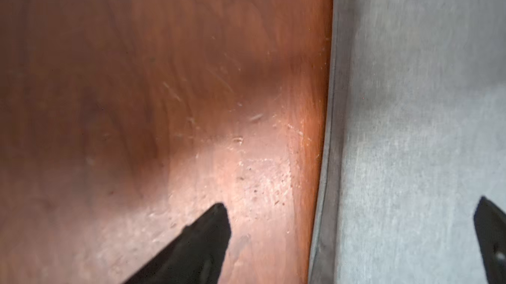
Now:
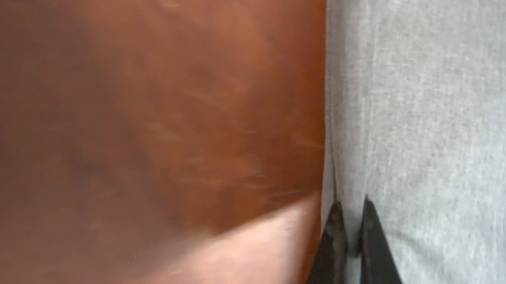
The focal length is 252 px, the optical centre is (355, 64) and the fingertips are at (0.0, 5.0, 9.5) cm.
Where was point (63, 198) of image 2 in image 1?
[70, 131]
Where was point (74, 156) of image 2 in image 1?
[90, 97]
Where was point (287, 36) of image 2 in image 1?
[283, 37]
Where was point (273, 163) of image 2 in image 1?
[253, 133]
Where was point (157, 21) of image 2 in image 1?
[186, 2]
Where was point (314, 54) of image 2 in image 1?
[300, 54]
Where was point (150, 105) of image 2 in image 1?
[166, 67]
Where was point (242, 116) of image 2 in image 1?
[236, 90]
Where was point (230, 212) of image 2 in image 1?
[210, 167]
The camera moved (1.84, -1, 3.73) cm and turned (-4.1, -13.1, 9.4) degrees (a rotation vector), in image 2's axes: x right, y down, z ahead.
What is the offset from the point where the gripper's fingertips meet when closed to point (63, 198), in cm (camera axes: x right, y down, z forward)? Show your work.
Match in image 1: (70, 131)
Lens distortion: small
Corrected for the turn = (70, 131) rotated by (4.1, 13.1, -9.4) degrees = (189, 134)
Parallax in x = 189 - 63 = 126 px
Pixels from centre = 189 - 355 = -166 px
Depth = (focal length * move right - pixels from centre * move ahead) / parallax = (252 * 1.84 - (-166) * 3.73) / 126 = (463.68 - (-619.18)) / 126 = 1082.86 / 126 = 8.6 cm
Right of the camera ≈ -10.0 cm
Down from the camera ≈ 4.3 cm
Offset = (right, down, depth) - fingertips = (-10.0, 4.3, 8.6) - (0.0, 5.0, 9.5) = (-10.0, -0.7, -0.9) cm
Between the fingers? no
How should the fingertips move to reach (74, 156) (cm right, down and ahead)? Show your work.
Match in image 1: (90, 97)
Lens distortion: small
Corrected for the turn = (90, 97) rotated by (4.1, 13.1, -9.4) degrees = (196, 106)
Parallax in x = 196 - 74 = 122 px
Pixels from centre = 196 - 355 = -159 px
Depth = (focal length * move right - pixels from centre * move ahead) / parallax = (252 * 1.84 - (-159) * 3.73) / 122 = (463.68 - (-593.07)) / 122 = 1056.75 / 122 = 8.7 cm
Right of the camera ≈ -9.7 cm
Down from the camera ≈ 3.0 cm
Offset = (right, down, depth) - fingertips = (-9.7, 3.0, 8.7) - (0.0, 5.0, 9.5) = (-9.7, -2.0, -0.8) cm
Between the fingers? no
